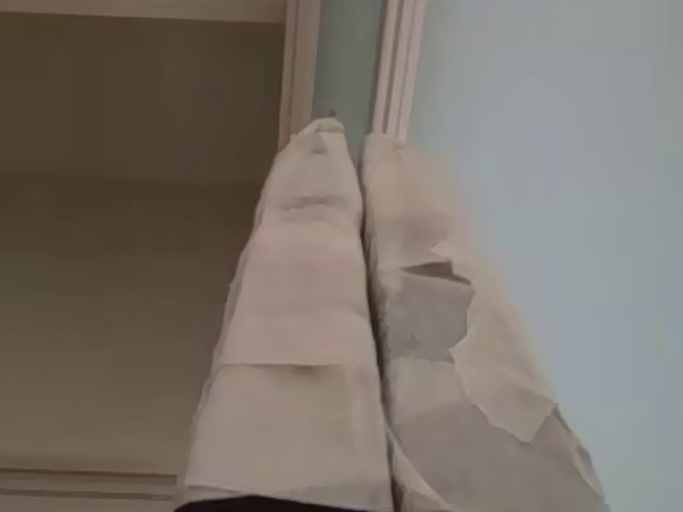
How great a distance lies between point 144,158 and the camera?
118.4 cm

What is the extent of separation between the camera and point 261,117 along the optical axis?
1154 millimetres

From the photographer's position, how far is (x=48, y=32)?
1083mm

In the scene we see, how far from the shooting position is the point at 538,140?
0.614 m

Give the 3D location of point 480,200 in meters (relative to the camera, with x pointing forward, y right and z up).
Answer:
(0.634, 0.084, 0.034)

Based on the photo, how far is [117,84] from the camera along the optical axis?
1.123 meters

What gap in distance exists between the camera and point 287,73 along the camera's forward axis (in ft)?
1.966

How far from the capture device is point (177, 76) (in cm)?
112.2

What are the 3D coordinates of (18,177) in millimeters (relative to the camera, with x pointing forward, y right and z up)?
(1178, -382, 92)

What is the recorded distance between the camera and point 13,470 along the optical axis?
0.851 metres

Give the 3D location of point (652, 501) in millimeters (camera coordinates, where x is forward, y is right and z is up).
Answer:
(809, 236, -188)

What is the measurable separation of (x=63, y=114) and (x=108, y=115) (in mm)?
51

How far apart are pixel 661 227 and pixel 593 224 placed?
43mm

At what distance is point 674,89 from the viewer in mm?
599

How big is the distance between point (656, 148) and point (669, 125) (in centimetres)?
1.6
